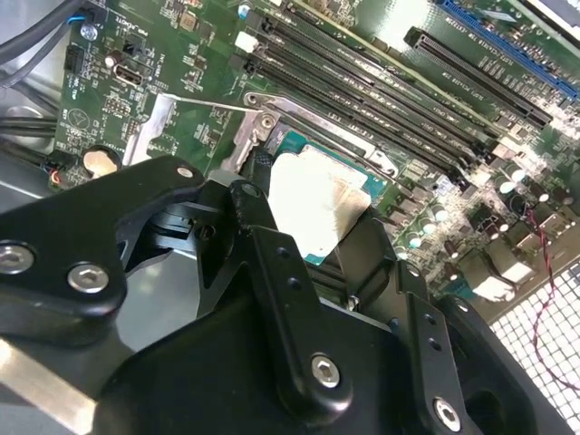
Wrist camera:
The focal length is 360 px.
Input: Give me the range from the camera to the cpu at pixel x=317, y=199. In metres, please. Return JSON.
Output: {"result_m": 0.143}
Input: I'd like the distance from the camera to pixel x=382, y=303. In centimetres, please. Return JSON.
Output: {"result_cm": 11.1}
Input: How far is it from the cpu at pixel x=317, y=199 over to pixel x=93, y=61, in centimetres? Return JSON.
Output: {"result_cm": 14.5}
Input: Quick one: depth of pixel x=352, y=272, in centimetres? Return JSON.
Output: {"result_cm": 13.9}
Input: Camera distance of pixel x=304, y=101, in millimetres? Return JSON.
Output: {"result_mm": 197}
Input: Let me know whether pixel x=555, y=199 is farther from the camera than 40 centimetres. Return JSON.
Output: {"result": false}
